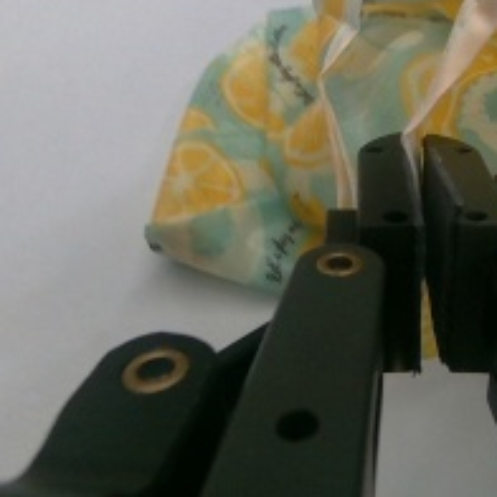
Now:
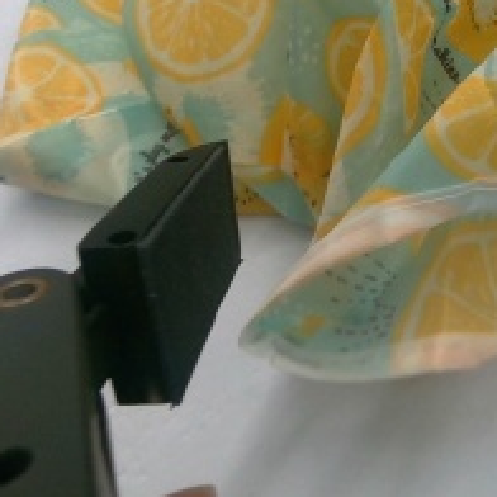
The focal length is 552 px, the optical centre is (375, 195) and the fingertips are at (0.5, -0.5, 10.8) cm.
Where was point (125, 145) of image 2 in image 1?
[259, 231]
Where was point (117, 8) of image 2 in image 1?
[257, 115]
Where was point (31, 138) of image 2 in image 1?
[194, 219]
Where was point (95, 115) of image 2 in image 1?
[239, 205]
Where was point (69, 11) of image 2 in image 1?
[220, 114]
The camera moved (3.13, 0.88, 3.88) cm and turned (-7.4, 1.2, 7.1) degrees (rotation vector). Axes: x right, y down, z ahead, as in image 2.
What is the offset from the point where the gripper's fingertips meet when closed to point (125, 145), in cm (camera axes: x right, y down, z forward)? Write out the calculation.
Match in image 1: (259, 231)
Lens distortion: small
Without the rotation = (259, 231) rotated by (7.4, -1.2, -7.1) degrees = (248, 175)
Disparity in x = 248 - 125 = 123 px
Pixels from centre = 248 - 375 = -127 px
Depth = (focal length * move right - pixels from centre * move ahead) / disparity = (552 * 3.13 - (-127) * 3.88) / 123 = (1727.76 - (-492.76)) / 123 = 2220.52 / 123 = 18.1 cm
Right of the camera = (x - centre x) * depth / focal length = (125 - 375) * 18.1 / 552 = -8.2 cm
Down from the camera = (y - centre y) * depth / focal length = (145 - 195) * 18.1 / 552 = -1.6 cm
Offset = (right, down, depth) - fingertips = (-8.2, -1.6, 18.1) - (0.5, -0.5, 10.8) = (-8.7, -1.1, 7.3) cm
Between the fingers? no
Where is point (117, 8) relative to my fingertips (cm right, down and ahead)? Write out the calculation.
Match in image 1: (257, 115)
Lens distortion: small
Without the rotation = (257, 115) rotated by (7.4, -1.2, -7.1) degrees = (228, 57)
Disparity in x = 228 - 117 = 111 px
Pixels from centre = 228 - 375 = -147 px
Depth = (focal length * move right - pixels from centre * move ahead) / disparity = (552 * 3.13 - (-147) * 3.88) / 111 = (1727.76 - (-570.36)) / 111 = 2298.12 / 111 = 20.7 cm
Right of the camera = (x - centre x) * depth / focal length = (117 - 375) * 20.7 / 552 = -9.7 cm
Down from the camera = (y - centre y) * depth / focal length = (8 - 195) * 20.7 / 552 = -7.0 cm
Offset = (right, down, depth) - fingertips = (-9.7, -7.0, 20.7) - (0.5, -0.5, 10.8) = (-10.2, -6.5, 9.9) cm
Between the fingers? no
